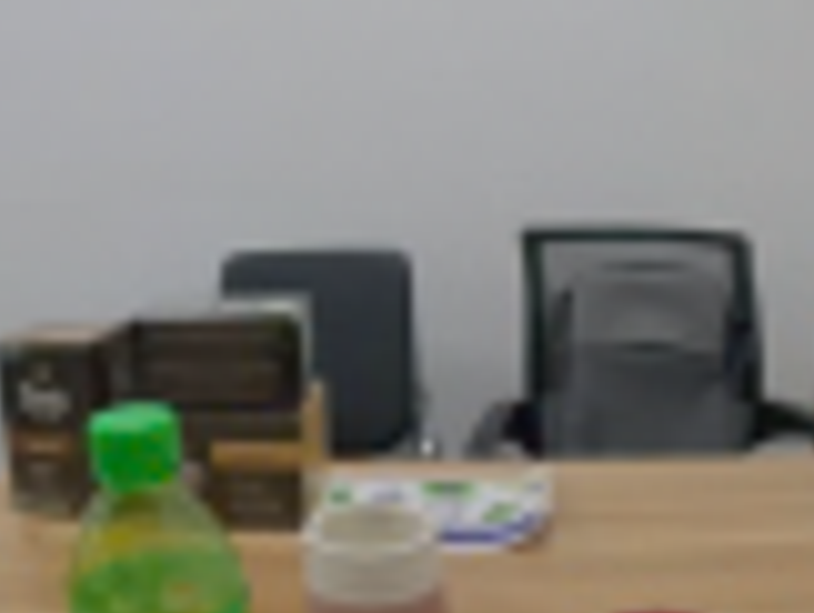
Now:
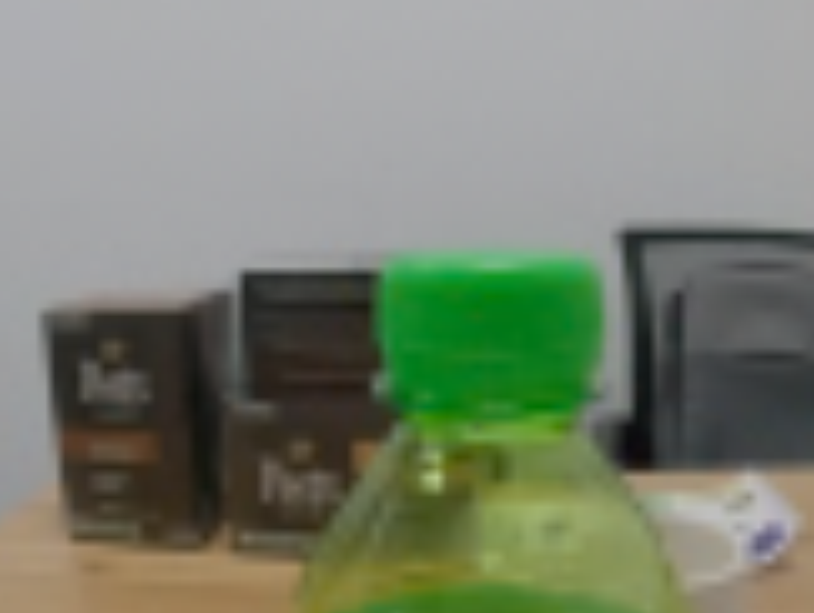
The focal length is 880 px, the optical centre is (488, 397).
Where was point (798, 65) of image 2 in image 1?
[710, 68]
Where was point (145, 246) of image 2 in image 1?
[102, 240]
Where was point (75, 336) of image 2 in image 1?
[14, 363]
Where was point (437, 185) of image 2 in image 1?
[366, 184]
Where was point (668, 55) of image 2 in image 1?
[583, 60]
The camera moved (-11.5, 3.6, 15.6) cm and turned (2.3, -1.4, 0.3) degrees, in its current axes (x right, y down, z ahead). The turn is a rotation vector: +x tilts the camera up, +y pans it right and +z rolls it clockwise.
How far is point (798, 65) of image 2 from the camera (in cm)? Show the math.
Match in image 1: (710, 68)
Lens distortion: too large to triangulate
Depth ~ 164.6 cm
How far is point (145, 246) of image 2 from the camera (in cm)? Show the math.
Match in image 1: (102, 240)
Lens distortion: too large to triangulate
Depth ~ 167.4 cm
